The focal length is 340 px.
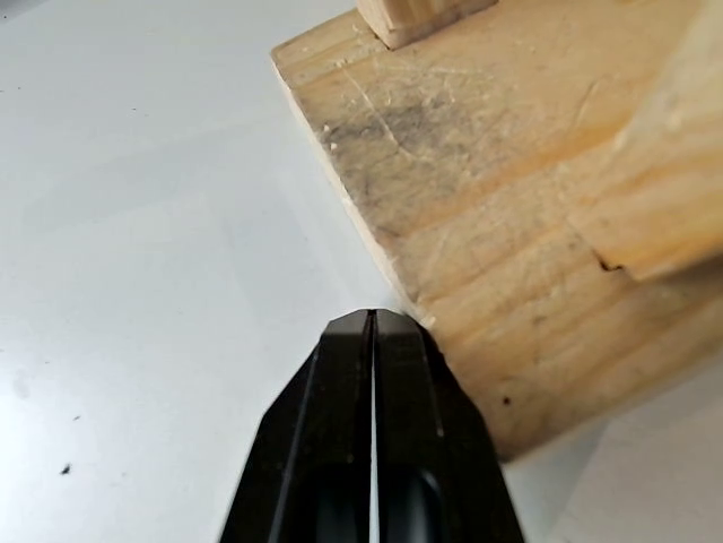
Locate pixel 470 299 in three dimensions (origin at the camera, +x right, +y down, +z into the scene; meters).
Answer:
(0.024, 0.001, 0.082)

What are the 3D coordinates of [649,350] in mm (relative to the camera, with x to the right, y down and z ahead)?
(60, 11, 73)

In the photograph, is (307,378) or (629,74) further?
(629,74)

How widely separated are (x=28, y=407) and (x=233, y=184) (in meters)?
0.099

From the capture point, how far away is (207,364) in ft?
0.342

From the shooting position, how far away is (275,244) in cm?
11.9

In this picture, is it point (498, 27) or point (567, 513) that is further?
point (498, 27)

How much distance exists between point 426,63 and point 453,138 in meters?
0.034

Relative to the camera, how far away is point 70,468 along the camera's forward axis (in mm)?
97

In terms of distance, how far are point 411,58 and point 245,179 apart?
0.074 metres

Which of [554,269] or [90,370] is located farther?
[90,370]

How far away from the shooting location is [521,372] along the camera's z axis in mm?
75

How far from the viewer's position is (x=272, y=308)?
11.0cm

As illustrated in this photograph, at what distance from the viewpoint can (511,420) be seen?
0.239 feet

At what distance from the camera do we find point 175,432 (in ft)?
0.319

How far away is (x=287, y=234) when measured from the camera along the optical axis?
120 mm

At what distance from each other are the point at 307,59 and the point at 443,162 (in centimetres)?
7.0

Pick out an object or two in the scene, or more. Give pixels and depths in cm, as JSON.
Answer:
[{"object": "seat board", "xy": [497, 227], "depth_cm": 9.1}]
